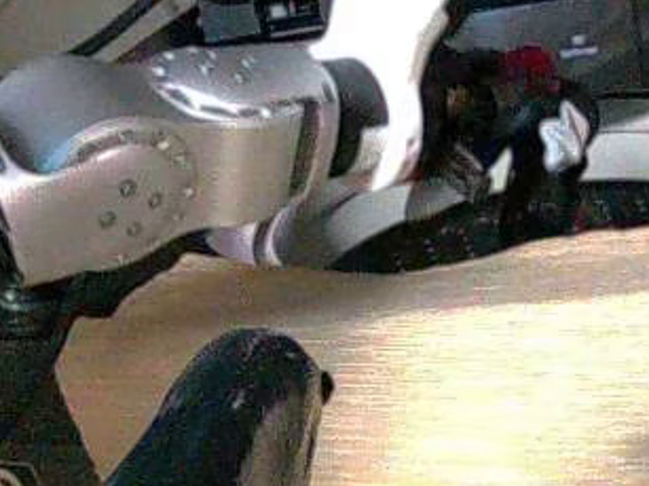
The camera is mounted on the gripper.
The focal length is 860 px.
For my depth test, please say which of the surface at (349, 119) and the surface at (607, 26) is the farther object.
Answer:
the surface at (607, 26)
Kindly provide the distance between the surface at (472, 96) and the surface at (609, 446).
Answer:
approximately 0.162 meters
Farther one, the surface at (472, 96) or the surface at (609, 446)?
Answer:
the surface at (472, 96)
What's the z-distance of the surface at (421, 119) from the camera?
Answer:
approximately 0.337 meters
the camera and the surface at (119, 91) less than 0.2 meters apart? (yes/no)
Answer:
no
